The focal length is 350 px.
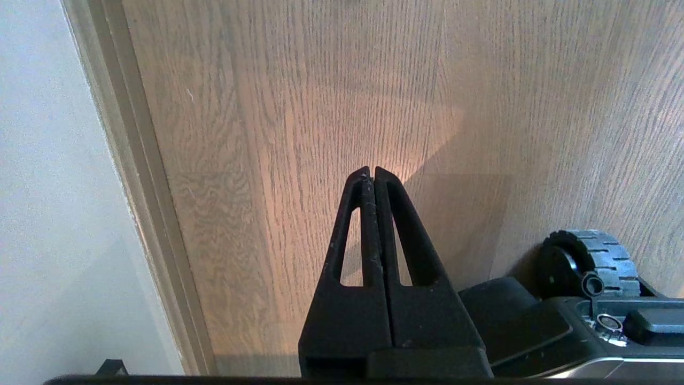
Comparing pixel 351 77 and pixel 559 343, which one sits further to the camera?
pixel 351 77

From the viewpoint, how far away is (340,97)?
17.69 inches

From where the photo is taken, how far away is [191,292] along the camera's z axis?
1.902ft

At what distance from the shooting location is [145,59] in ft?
1.381

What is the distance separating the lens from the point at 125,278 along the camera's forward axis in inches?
17.19

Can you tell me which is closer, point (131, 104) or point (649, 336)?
point (649, 336)

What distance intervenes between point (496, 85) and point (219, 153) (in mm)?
379

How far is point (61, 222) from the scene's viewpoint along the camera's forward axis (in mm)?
332

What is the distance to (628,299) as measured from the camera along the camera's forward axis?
381 millimetres

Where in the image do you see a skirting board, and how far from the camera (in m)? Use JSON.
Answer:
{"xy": [139, 176], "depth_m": 0.431}

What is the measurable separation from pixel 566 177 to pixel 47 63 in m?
0.626

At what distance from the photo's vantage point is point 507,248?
559 millimetres

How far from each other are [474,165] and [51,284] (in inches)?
19.97

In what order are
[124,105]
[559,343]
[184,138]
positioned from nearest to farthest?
[559,343] < [124,105] < [184,138]

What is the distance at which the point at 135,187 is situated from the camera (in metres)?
0.432

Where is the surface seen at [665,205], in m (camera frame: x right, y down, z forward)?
(0.487, 0.006, 0.519)

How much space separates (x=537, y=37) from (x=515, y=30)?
0.097 ft

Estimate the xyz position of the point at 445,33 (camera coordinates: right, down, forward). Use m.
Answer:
(0.124, -0.200, 0.412)
